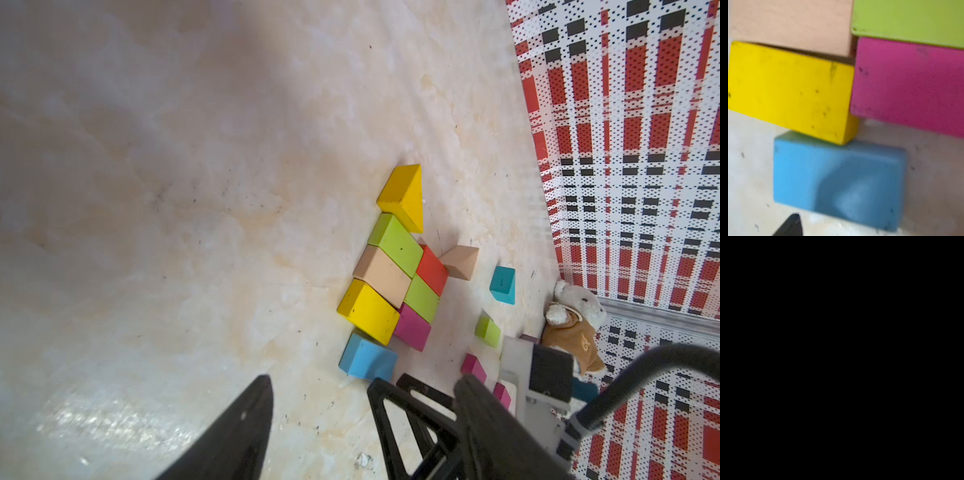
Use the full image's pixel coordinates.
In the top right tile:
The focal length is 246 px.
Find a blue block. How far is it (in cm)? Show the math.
Position in the image: (839, 179)
Endpoints: (832, 216), (843, 145)
Apparent size = sqrt((843 - 832)^2 + (216 - 145)^2) = 72 px
True size: about 2.9 cm
Depth = focal length * true size / apparent size = 246 * 2.9 / 72 = 9.9 cm
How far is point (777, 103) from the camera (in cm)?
10.6
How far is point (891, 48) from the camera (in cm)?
9.0
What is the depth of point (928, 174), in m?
0.106
